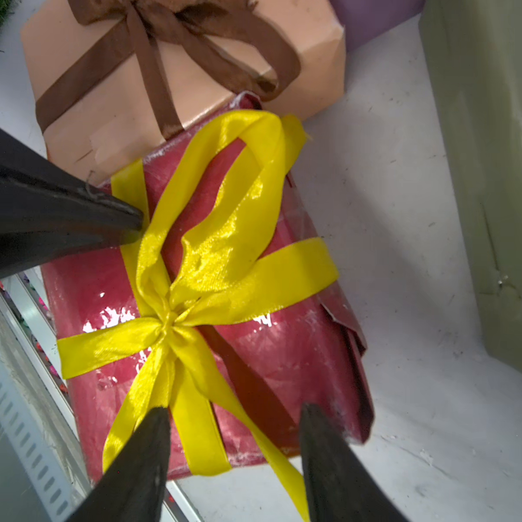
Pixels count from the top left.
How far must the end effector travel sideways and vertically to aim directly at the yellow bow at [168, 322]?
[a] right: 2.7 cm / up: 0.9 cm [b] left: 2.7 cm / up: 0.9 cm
b
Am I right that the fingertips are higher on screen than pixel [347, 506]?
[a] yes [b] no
a
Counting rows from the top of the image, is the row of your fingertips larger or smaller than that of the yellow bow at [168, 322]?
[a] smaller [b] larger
b
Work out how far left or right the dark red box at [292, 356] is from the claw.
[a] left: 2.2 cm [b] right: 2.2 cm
b
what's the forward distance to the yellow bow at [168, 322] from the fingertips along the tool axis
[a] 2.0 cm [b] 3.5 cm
b
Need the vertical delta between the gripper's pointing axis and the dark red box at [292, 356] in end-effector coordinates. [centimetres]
Up: 0.7 cm.
